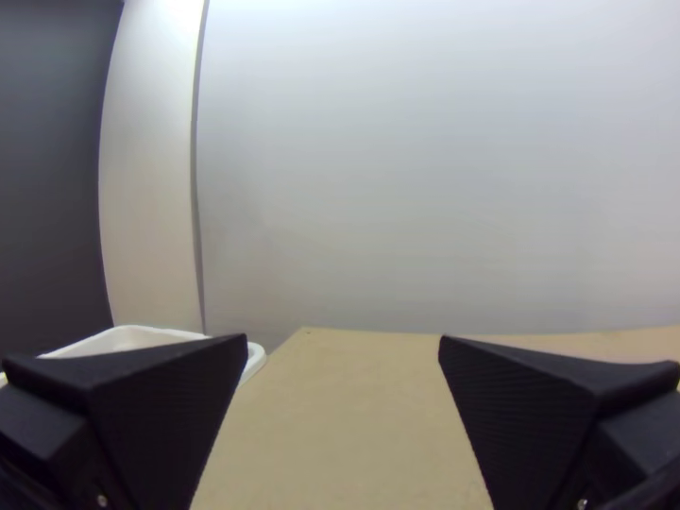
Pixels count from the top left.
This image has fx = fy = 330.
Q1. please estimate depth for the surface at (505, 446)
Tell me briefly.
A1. Roughly 0.064 meters from the viewpoint.

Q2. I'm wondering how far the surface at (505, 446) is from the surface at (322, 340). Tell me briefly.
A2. Just about 0.428 meters.

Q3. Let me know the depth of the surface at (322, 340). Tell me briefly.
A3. I'd say 0.479 meters.

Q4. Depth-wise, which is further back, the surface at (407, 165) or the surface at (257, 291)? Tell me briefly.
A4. The surface at (257, 291).

